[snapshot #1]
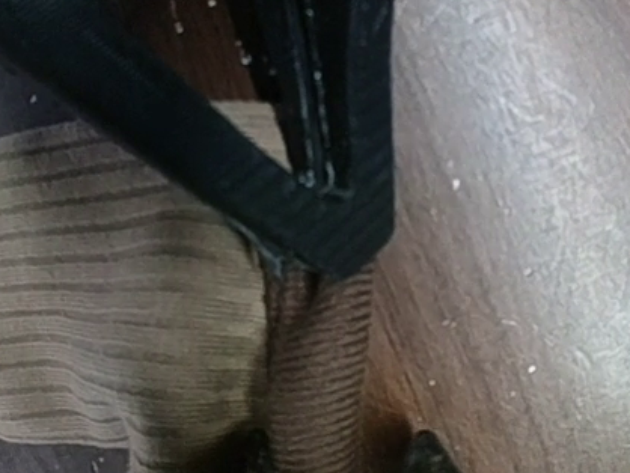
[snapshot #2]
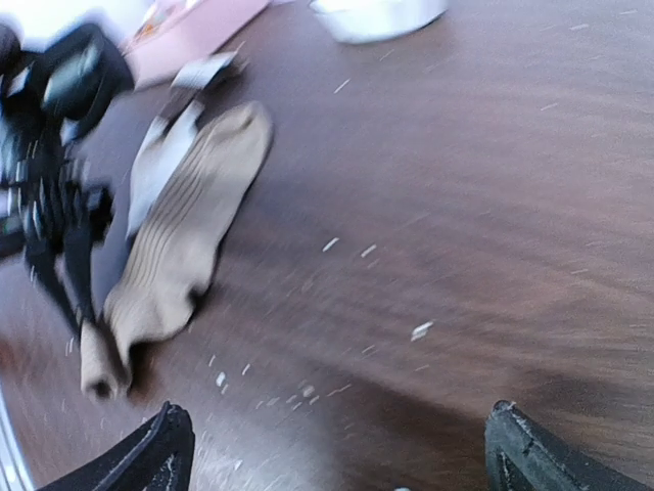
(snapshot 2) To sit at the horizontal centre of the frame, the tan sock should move right.
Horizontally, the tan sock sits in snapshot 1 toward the left.
